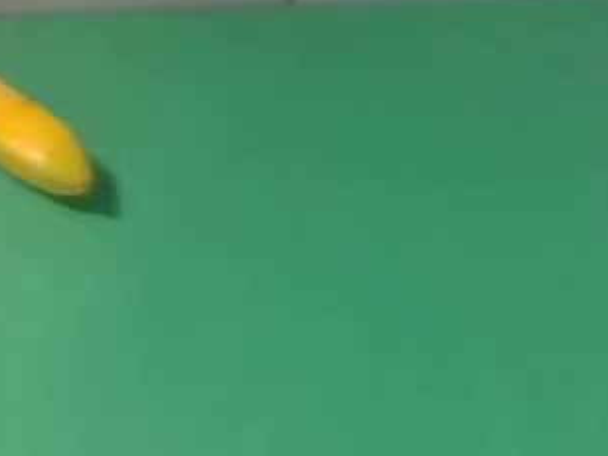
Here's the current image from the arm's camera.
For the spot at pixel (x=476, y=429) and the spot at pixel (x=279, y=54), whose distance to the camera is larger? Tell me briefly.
The spot at pixel (x=279, y=54) is further away.
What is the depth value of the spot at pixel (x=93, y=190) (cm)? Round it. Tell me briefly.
57 centimetres or so.
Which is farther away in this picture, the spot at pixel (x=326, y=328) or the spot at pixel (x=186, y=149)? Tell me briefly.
The spot at pixel (x=186, y=149) is the more distant one.
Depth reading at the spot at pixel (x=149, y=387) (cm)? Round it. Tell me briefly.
Around 48 centimetres.
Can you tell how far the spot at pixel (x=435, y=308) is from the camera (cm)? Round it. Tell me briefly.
50 centimetres.
